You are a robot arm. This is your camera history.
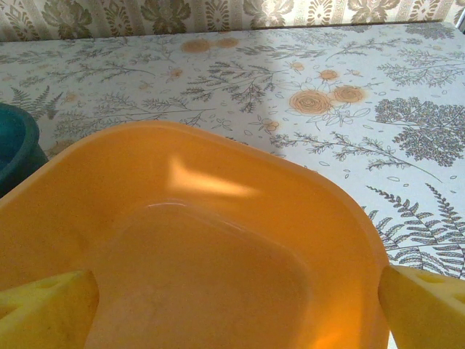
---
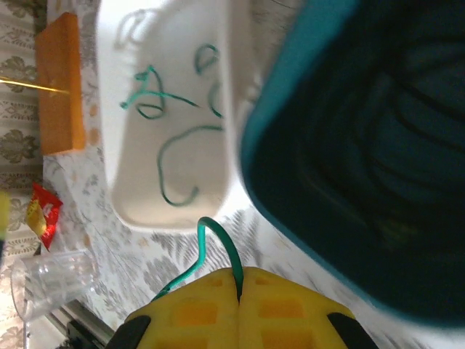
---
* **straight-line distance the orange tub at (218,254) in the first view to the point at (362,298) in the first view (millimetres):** 90
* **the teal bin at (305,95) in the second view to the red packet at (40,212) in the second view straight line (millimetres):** 505
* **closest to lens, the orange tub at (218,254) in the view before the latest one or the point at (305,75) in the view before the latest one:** orange tub at (218,254) in the view before the latest one
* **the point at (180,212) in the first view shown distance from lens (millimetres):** 194
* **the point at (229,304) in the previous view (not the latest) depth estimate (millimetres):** 156
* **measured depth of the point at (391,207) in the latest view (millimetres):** 191
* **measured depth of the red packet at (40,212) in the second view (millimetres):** 496
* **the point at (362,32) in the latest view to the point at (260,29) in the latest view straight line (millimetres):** 90
